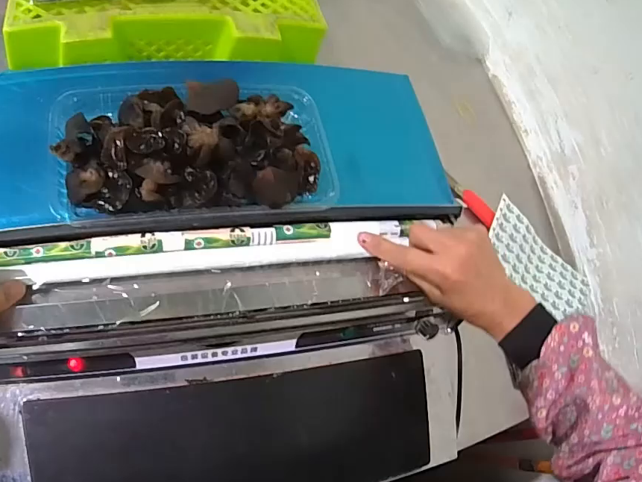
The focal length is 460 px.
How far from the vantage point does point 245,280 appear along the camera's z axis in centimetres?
36.5

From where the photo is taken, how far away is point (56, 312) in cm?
29.3

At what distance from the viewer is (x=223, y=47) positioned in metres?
0.483

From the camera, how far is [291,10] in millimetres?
497

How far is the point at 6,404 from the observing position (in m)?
0.306

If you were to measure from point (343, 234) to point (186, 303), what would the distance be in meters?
0.153

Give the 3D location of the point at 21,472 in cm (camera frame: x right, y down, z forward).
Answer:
(-24.9, 20.0, 29.4)

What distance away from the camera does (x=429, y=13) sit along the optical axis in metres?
0.880

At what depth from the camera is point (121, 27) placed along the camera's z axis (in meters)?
0.417

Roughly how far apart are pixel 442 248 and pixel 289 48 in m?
0.289

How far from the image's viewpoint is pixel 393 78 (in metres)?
0.513

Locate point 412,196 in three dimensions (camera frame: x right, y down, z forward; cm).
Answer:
(9.2, -4.4, 44.9)

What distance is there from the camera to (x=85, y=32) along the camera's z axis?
15.29 inches

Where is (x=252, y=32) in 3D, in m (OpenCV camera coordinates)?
(-0.063, -0.228, 0.461)

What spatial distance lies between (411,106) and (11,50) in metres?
0.448
